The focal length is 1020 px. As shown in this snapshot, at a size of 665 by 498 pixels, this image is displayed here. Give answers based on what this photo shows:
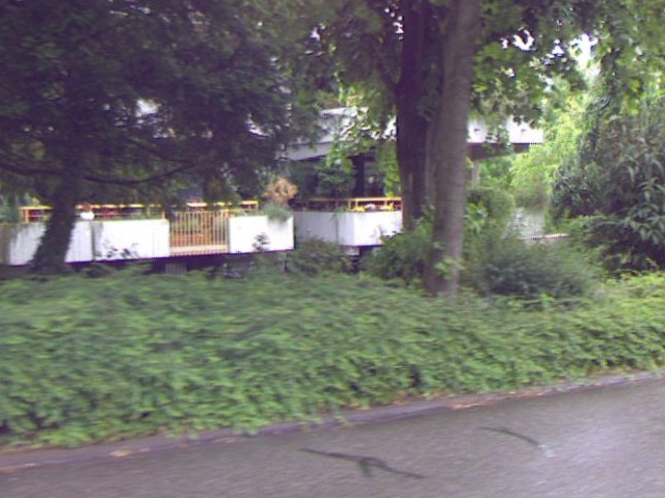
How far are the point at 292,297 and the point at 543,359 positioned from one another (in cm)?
243

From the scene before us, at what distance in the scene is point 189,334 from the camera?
8.17m

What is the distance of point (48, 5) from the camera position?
35.1 feet

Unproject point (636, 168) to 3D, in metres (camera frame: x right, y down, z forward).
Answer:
(3.94, -1.04, 14.02)

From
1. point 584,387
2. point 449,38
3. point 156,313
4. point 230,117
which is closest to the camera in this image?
point 156,313

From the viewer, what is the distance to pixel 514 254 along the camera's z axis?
36.8ft

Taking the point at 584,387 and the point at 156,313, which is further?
the point at 584,387

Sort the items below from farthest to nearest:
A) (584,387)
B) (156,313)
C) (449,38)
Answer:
(449,38), (584,387), (156,313)

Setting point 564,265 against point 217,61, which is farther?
point 217,61

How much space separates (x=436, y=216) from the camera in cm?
1076

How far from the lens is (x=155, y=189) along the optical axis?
18.1 metres

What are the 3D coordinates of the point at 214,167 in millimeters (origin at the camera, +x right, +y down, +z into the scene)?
(-2015, -1322, 17057)

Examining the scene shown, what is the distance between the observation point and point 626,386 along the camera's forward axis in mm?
10452

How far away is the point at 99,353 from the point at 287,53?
8.65 metres

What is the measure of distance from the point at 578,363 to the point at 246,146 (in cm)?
644

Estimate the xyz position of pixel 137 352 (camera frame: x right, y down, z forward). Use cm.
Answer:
(-141, 71, 729)

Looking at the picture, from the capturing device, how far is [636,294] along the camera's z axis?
1111 centimetres

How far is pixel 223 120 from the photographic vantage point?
13119 millimetres

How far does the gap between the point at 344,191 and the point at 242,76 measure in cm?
1535

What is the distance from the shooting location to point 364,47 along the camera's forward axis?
17.1 meters

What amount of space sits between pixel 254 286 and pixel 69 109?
4259 millimetres

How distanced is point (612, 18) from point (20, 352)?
33.5 ft

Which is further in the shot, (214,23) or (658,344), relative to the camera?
(214,23)
